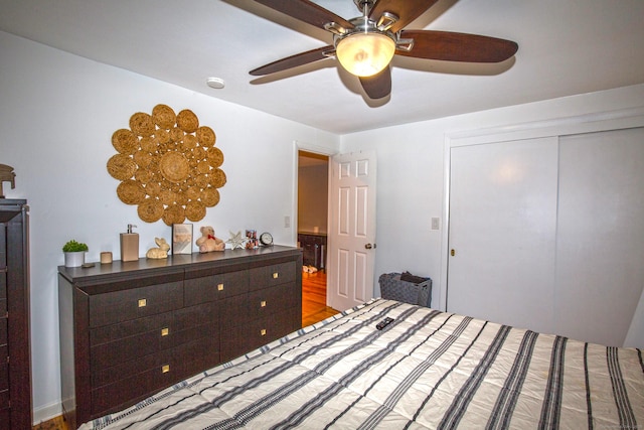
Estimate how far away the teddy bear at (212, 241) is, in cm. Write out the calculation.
Edges: (195, 243), (224, 243)
Real span ~ 25.3 cm
Span in pixels = 224 - 195 = 29 px
Focal length ~ 300 px
Depth = focal length * real span / span in pixels = 300 * 25.3 / 29 = 261.7 cm
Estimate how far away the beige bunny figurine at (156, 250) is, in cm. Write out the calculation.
Edges: (147, 250), (169, 250)
Real span ~ 16.5 cm
Span in pixels = 169 - 147 = 22 px
Depth = focal length * real span / span in pixels = 300 * 16.5 / 22 = 225.0 cm
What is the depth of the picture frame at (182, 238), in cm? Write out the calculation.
Edges: (182, 223), (182, 254)
Real span ~ 24.7 cm
Span in pixels = 254 - 223 = 31 px
Depth = focal length * real span / span in pixels = 300 * 24.7 / 31 = 239.0 cm
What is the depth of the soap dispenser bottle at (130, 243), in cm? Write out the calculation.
Edges: (129, 223), (130, 261)
Real span ~ 26.6 cm
Span in pixels = sqrt((130 - 129)**2 + (261 - 223)**2) = 38 px
Depth = focal length * real span / span in pixels = 300 * 26.6 / 38 = 210.0 cm
